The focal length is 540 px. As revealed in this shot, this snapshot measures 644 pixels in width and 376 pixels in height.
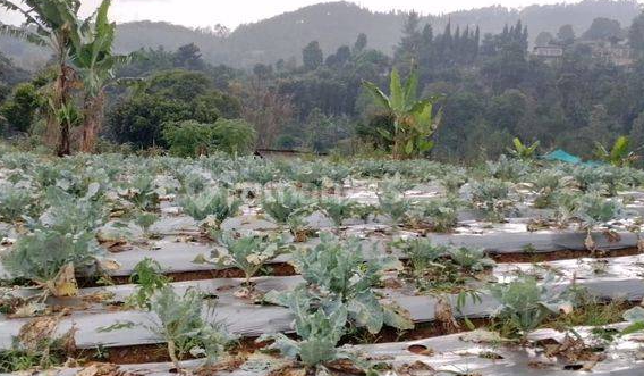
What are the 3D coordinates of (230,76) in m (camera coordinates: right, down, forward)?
(-11.12, -13.51, 65.34)

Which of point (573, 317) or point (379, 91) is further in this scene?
point (379, 91)

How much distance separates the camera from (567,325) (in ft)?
6.89

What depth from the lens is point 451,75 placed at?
243ft

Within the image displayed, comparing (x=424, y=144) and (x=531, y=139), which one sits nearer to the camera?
(x=424, y=144)

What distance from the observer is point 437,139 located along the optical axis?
52827mm

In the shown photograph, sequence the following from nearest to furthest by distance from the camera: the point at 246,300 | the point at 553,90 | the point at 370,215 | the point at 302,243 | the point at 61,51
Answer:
the point at 246,300 < the point at 302,243 < the point at 370,215 < the point at 61,51 < the point at 553,90

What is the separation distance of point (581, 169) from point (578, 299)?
518 centimetres

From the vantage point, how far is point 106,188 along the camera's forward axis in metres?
4.31

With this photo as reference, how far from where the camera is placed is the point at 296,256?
2.36 meters

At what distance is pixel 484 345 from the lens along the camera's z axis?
6.57 ft

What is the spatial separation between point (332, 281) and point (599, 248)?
2219 millimetres

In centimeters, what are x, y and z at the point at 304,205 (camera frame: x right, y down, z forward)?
(-12, 11, 351)

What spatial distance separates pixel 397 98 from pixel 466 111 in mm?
41851

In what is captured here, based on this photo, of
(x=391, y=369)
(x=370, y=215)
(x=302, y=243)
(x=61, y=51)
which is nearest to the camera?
(x=391, y=369)

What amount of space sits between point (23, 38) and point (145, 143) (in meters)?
21.3

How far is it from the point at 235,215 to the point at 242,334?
60.2 inches

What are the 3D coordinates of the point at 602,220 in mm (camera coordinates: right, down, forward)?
(1824, 215, 3632)

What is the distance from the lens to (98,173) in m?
4.85

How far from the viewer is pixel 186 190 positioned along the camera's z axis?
15.7 feet

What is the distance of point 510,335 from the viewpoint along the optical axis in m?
2.12

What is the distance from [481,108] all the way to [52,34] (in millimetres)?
46446

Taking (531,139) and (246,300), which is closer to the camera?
(246,300)
